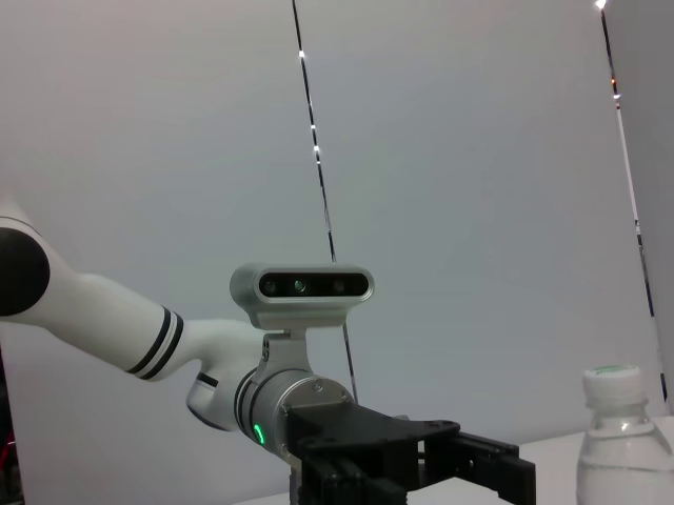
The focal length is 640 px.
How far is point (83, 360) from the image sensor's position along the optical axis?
78.0 centimetres

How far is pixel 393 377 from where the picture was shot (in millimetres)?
826

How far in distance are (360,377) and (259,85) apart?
0.39 m

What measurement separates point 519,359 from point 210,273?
16.40 inches

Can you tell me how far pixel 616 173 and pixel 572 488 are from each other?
414mm

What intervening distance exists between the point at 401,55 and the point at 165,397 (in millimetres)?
524

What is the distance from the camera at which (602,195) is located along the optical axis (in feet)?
2.78

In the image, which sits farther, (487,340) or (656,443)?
(487,340)

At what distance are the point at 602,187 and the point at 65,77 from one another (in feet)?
2.28

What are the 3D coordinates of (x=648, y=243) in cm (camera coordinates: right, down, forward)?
(39.6, -1.3, 83.9)

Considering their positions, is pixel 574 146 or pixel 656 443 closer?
pixel 656 443

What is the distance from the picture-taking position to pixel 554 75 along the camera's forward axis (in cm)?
84.0

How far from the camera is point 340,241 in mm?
818

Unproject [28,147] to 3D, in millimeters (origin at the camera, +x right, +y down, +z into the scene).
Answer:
(-380, -128, 777)

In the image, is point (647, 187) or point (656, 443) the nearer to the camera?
point (656, 443)

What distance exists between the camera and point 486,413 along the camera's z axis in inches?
32.98

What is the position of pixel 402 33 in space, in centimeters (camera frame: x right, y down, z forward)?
(7.5, -28.3, 82.1)

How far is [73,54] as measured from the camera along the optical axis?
0.78 meters

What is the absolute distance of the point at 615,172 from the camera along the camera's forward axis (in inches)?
33.40

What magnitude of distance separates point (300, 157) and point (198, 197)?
5.42 inches

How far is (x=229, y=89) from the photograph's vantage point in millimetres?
803
